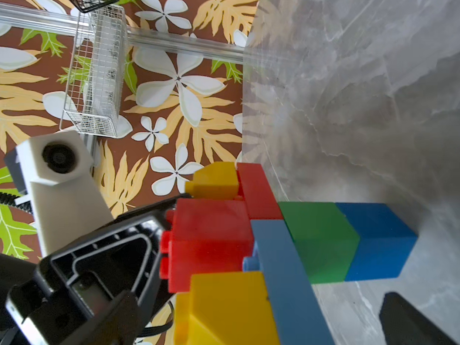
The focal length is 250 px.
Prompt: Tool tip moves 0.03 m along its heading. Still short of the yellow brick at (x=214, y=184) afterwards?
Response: yes

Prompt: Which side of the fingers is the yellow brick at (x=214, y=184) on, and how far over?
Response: left by 3.0 cm

